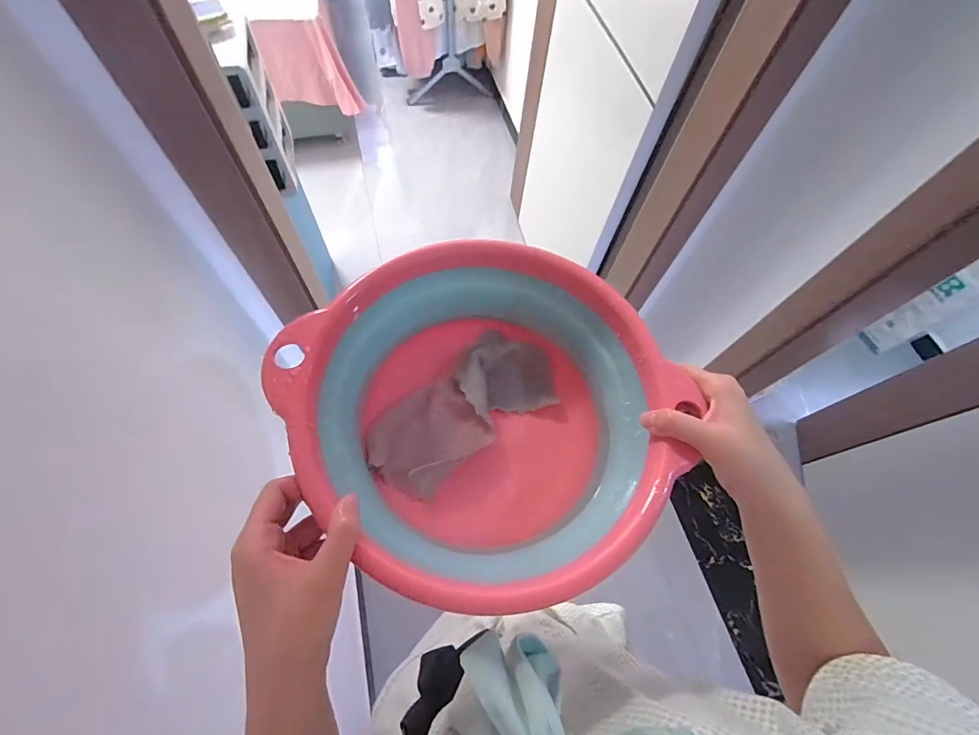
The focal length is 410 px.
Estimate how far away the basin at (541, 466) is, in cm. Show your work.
Edge pixels: (361, 278), (608, 576)
Actual span ≈ 30.6 cm
Span in the image = √((608 − 361)² + (576 − 278)²) = 387 px
Distance from the camera = focal length × actual span / span in the image = 410 × 30.6 / 387 = 32.4 cm
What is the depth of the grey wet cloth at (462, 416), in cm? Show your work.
Edge pixels: (376, 478), (544, 351)
Actual span ≈ 18.2 cm
Span in the image = √((544 − 376)² + (478 − 351)²) = 211 px
Distance from the camera = focal length × actual span / span in the image = 410 × 18.2 / 211 = 35.4 cm
